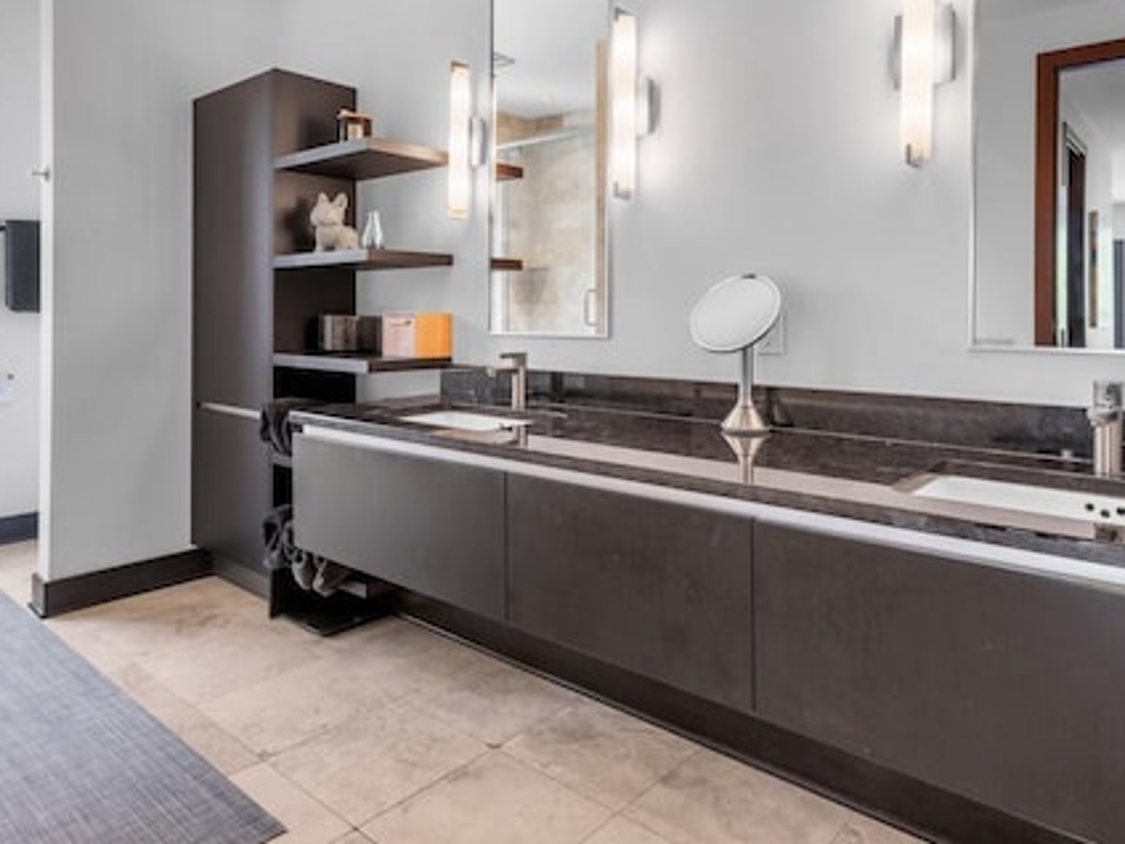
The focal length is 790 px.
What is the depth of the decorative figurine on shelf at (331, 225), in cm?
323.2
